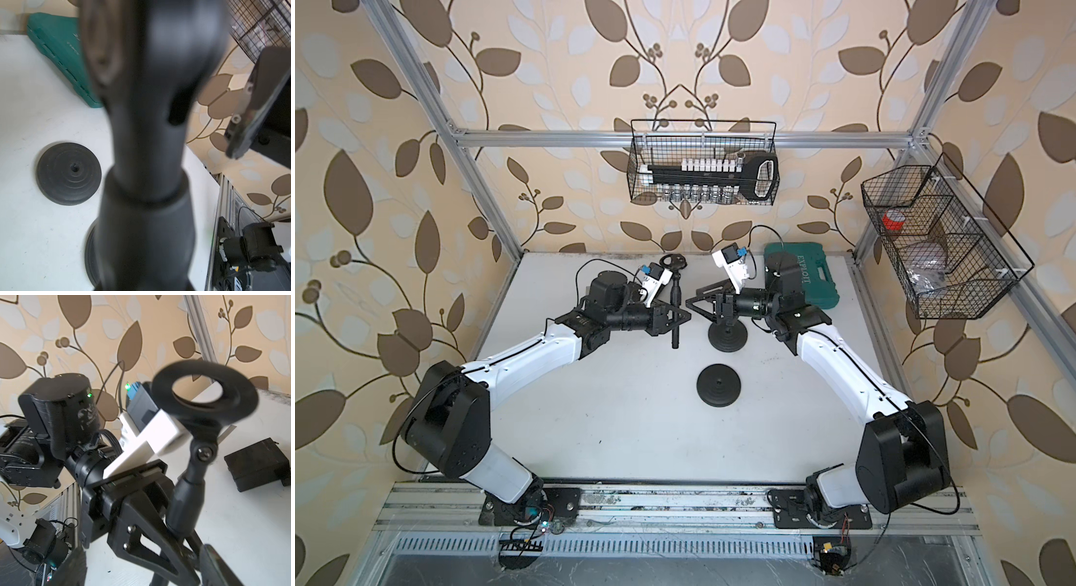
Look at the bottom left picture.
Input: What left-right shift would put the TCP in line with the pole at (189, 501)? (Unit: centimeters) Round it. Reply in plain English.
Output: Seen from the wrist camera, the pole at (189, 501) is offset from the fingertips by 3 centimeters right.
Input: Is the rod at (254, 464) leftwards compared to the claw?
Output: No
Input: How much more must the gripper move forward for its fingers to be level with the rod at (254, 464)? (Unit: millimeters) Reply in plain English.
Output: The fingertips would draw level with the rod at (254, 464) after a forward move of 262 millimeters.
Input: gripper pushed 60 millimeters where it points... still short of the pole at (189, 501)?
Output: No
